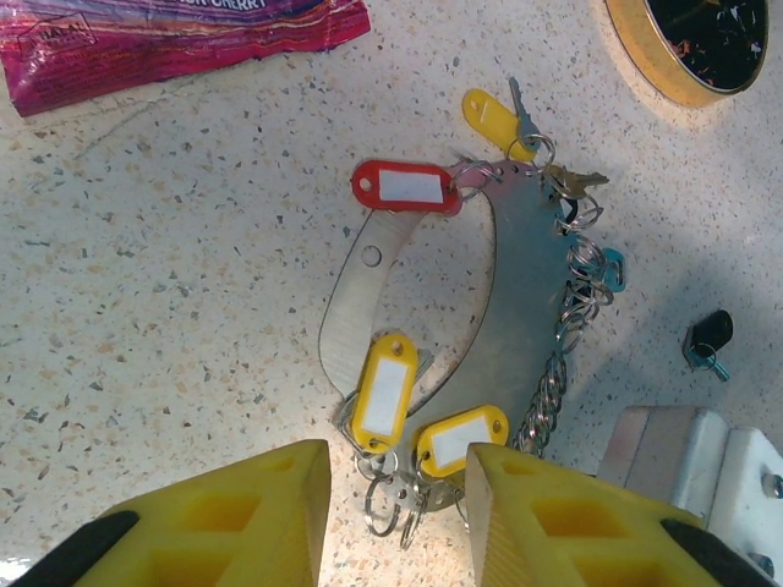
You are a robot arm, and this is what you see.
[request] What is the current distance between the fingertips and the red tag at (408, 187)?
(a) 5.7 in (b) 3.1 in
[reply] a
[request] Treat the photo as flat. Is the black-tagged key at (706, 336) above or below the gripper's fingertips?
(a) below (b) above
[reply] b
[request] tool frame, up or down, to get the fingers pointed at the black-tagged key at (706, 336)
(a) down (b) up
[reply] a
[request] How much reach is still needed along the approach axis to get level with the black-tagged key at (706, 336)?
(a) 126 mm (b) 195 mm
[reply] b
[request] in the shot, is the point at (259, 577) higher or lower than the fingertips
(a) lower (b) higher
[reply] a
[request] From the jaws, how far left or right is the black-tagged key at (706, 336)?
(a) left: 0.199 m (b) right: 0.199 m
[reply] b
